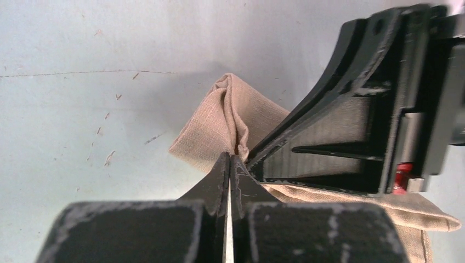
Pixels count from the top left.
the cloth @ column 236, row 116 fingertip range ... 1.2 inches.
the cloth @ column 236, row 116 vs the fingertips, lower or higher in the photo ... Higher.
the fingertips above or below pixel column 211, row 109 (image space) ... Below.
